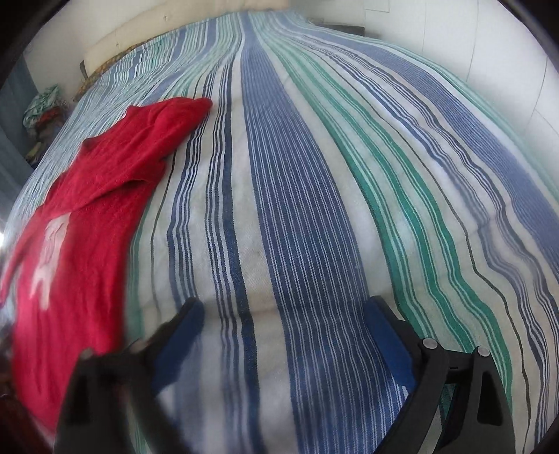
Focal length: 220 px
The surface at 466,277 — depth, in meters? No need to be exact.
0.09 meters

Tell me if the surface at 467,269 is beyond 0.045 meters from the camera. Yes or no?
Yes

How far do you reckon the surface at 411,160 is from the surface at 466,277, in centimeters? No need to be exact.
9 centimeters

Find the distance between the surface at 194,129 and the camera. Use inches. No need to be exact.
8 inches

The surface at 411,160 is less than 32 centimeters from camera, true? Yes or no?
Yes

